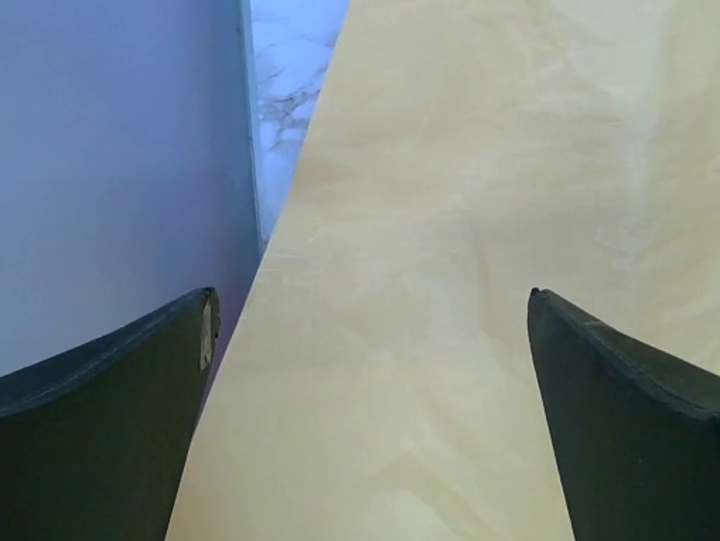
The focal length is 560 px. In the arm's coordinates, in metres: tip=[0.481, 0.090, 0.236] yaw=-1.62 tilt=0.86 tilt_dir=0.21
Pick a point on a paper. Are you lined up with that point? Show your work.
Paper: pixel (583, 94)
Where the gripper would land if lowered straight down: (480, 244)
Error right in the image ≈ 0.062 m
Error up in the image ≈ 0.090 m
Image right, in the arm's axes = (cos(yaw), sin(yaw)) = (cos(-1.62), sin(-1.62)) = (-0.049, -0.999)
Image up, in the arm's axes = (-sin(yaw), cos(yaw)) = (0.999, -0.049)
Move = error right × image right + error up × image up = 0.062 × (-0.049, -0.999) + 0.090 × (0.999, -0.049) = (0.087, -0.066) m
Target = tip + move = (0.481, 0.090) + (0.087, -0.066) = (0.568, 0.024) m
Length of the move = √(0.087² + (-0.066)²) = 0.109 m
Lined up (within 0.02 m)? 0.109 ≥ 0.02, so no
